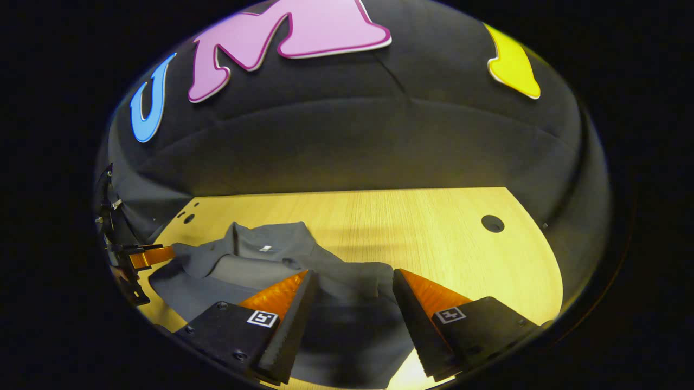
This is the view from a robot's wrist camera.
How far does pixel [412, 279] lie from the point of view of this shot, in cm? 12 cm
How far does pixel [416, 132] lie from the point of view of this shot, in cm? 25 cm
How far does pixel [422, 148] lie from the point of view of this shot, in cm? 28 cm
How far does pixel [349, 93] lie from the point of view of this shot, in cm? 21 cm
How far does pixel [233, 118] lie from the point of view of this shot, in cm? 23 cm
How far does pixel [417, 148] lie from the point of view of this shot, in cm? 28 cm
